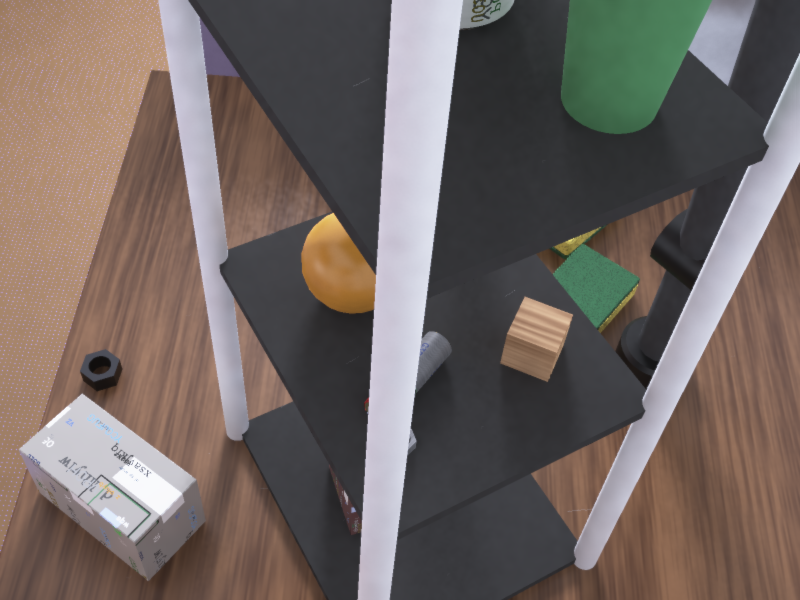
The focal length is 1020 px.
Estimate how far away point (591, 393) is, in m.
0.677
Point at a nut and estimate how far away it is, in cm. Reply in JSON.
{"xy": [98, 362], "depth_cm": 95.7}
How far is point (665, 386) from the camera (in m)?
0.641
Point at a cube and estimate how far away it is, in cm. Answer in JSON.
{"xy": [536, 338], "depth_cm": 66.0}
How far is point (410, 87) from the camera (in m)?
0.316
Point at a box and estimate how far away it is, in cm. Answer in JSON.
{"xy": [115, 485], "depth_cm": 80.6}
